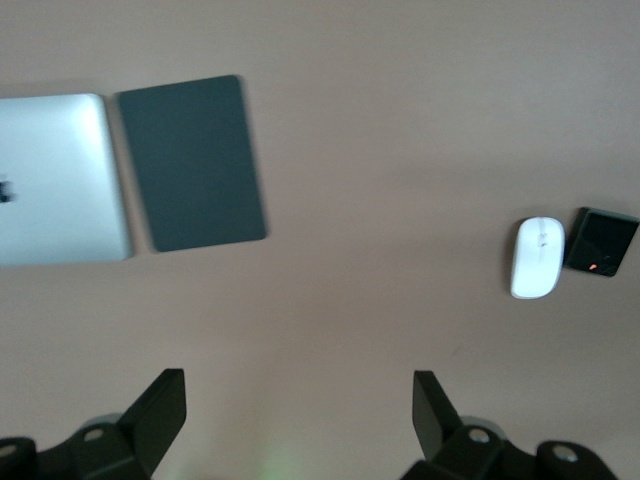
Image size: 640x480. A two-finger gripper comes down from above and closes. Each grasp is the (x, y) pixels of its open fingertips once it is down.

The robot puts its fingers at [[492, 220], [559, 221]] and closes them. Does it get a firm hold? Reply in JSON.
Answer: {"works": false, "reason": "slips"}

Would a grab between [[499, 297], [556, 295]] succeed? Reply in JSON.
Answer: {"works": false, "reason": "slips"}

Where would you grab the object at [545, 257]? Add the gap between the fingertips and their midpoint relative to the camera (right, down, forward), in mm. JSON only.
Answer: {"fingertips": [[496, 279], [560, 277]], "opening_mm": 88, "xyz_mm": [282, 47, 528]}

